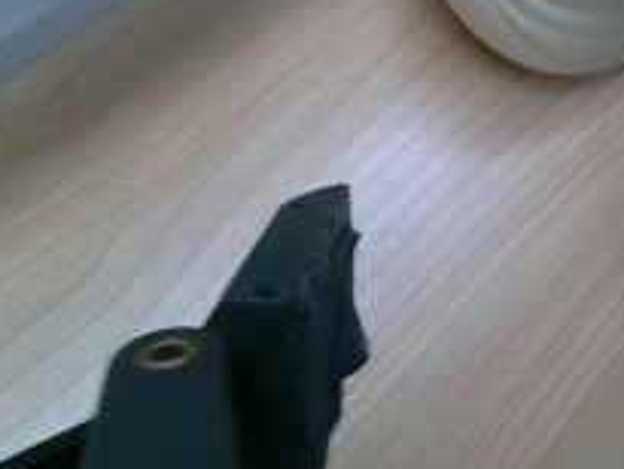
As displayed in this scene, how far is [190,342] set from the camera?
7.7 centimetres

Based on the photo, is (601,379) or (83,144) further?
(83,144)

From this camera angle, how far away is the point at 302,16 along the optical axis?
219 mm

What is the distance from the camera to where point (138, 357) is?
7.6 cm

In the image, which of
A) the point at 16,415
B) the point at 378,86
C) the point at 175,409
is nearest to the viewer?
the point at 175,409

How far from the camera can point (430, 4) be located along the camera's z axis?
8.80 inches

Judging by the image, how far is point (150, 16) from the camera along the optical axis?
0.710ft

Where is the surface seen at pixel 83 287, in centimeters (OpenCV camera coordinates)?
(-5.6, 1.3, 18.0)

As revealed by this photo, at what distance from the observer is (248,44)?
0.21 meters

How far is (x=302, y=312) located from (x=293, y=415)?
0.48 inches

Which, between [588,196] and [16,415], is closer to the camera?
[16,415]

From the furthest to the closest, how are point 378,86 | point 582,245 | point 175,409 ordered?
point 378,86, point 582,245, point 175,409

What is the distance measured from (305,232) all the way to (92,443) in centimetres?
3.9

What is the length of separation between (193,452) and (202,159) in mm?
142

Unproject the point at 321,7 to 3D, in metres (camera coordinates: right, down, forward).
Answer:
(0.004, -0.075, 0.221)

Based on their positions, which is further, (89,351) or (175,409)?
(89,351)

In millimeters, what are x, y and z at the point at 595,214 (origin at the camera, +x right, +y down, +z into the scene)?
(87, -6, 192)

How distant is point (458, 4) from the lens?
7.81 inches

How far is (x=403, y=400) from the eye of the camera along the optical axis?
16.9 cm

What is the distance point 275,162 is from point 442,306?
64 mm

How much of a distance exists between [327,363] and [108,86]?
14.6 centimetres

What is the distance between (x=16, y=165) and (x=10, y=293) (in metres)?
0.04

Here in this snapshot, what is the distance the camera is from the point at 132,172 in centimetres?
19.4
